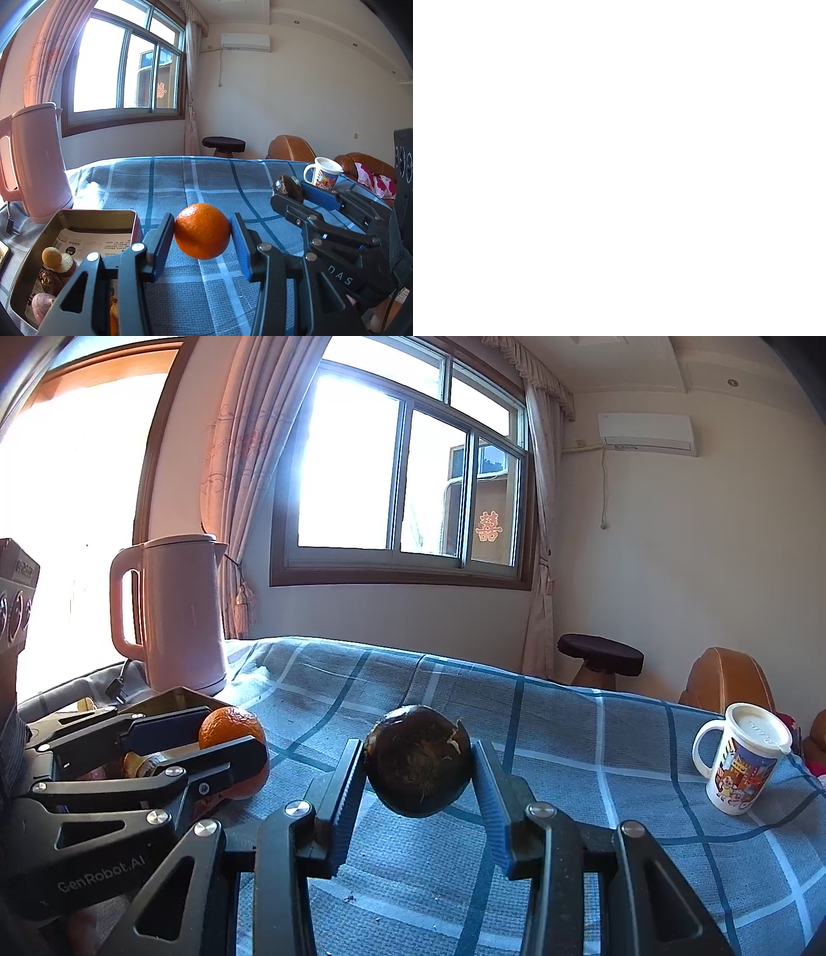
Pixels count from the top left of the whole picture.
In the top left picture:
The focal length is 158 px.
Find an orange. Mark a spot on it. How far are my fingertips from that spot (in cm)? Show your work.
Where the fingertips would meet: at (201, 218), depth ≈ 13.1 cm
Orange: at (203, 230), depth ≈ 10.5 cm
Ahead = object depth - fingertip depth = 10.5 - 13.1 = -2.6 cm
Right of the fingertips ≈ 0.1 cm
Down from the fingertips ≈ 0.2 cm
Straight-line distance = √(ahead² + right² + down²) = √((-2.6)² + 0.1² + 0.2²) = 2.6 cm
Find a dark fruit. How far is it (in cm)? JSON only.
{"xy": [288, 185], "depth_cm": 13.7}
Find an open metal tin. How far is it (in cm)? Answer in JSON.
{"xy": [98, 214], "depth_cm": 19.8}
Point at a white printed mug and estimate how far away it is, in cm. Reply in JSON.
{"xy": [324, 174], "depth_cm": 34.9}
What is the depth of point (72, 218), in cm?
18.6
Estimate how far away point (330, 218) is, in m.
0.270
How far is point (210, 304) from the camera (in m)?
0.129
